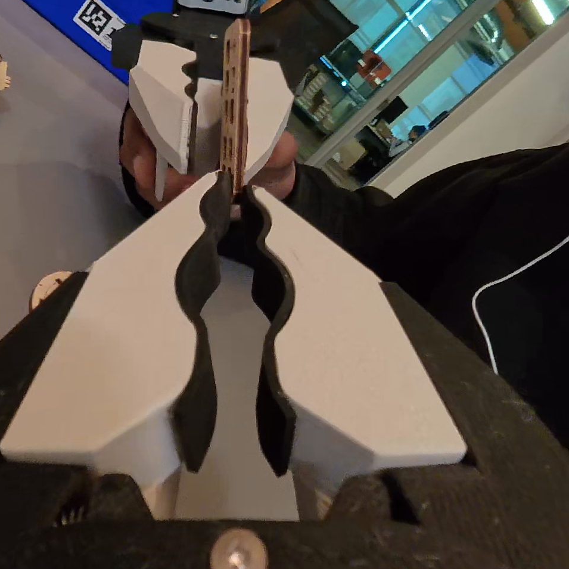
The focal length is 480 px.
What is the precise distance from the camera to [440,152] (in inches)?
123.15

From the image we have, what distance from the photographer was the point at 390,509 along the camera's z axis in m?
0.06

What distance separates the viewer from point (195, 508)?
198 millimetres

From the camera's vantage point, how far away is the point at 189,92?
0.17m

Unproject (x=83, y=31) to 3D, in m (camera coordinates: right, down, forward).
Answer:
(-0.186, -0.233, 0.397)

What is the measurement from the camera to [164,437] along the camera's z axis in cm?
7.0

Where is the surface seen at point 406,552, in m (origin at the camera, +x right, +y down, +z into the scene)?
(0.012, 0.028, 0.056)

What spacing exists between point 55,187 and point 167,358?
0.22m

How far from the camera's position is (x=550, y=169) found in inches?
14.52

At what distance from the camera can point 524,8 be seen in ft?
12.90

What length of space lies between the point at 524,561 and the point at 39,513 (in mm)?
56

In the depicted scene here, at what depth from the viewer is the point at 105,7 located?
0.39 meters

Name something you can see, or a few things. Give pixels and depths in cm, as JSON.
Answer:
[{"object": "thin wooden strip", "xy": [235, 106], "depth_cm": 13.5}]
